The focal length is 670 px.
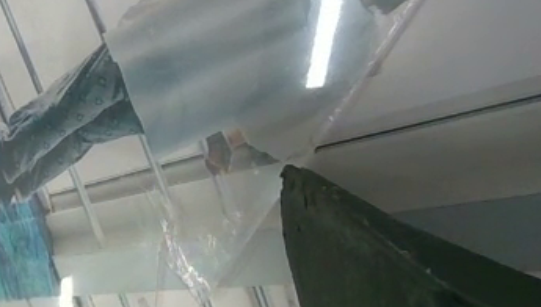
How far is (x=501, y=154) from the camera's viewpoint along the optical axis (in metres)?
0.131

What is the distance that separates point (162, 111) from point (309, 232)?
5.8 cm

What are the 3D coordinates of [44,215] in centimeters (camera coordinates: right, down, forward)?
(-7.6, 2.1, 21.9)

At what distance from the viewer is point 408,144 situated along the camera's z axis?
5.52 inches

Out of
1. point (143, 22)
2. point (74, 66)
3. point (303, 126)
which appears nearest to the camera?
point (303, 126)

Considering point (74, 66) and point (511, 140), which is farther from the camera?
point (74, 66)

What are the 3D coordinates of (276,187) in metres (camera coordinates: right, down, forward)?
(0.001, 0.008, 0.161)

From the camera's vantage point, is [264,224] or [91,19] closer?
[264,224]

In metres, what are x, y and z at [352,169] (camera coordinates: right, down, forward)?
(0.016, 0.003, 0.149)

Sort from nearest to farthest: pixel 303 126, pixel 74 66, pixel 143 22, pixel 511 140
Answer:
pixel 511 140 → pixel 303 126 → pixel 143 22 → pixel 74 66

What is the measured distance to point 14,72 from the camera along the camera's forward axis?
0.213 m

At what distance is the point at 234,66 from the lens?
161 millimetres

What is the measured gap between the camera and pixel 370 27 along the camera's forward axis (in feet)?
0.457

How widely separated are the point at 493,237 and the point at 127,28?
0.334 feet

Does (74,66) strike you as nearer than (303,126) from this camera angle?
No

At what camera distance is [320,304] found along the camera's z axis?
0.135 metres

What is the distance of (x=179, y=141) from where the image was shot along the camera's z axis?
0.176 m

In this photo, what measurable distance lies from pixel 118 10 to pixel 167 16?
0.018m

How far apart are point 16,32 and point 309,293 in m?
0.130

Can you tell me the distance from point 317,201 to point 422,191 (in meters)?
0.021

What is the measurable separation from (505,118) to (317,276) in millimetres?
44

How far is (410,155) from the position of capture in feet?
0.461

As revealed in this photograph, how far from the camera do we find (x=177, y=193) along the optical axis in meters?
0.180
